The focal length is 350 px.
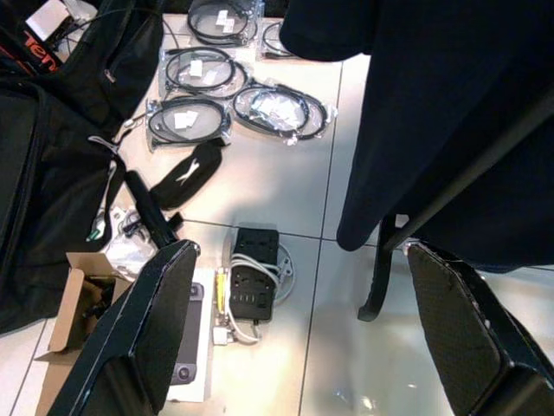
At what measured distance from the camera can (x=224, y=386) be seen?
690 mm

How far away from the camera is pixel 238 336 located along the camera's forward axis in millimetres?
716

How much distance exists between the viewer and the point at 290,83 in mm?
934

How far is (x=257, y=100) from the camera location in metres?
0.907

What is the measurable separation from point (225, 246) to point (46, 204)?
0.363 m

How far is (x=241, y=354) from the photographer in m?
0.709

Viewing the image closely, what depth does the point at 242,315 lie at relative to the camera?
0.690m

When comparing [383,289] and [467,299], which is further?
[383,289]

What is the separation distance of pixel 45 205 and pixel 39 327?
264 mm

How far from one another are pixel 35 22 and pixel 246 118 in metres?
0.561

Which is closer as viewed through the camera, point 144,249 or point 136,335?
point 136,335

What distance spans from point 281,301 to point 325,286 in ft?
0.318

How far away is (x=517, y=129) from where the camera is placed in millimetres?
239

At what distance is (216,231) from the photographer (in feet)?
2.580

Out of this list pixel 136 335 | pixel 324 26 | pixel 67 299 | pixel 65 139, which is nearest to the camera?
pixel 136 335

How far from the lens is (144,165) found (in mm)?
855

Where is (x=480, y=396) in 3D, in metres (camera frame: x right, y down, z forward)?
(0.042, 0.039, 0.072)

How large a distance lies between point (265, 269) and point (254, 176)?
247 mm

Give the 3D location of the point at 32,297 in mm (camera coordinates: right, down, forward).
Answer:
(-485, 177, 690)

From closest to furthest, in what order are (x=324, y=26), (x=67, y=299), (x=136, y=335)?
(x=136, y=335)
(x=324, y=26)
(x=67, y=299)

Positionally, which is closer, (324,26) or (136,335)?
(136,335)

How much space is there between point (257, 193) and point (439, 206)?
50.5cm

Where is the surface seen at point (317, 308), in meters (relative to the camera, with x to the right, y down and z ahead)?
(0.080, 0.211, 0.732)
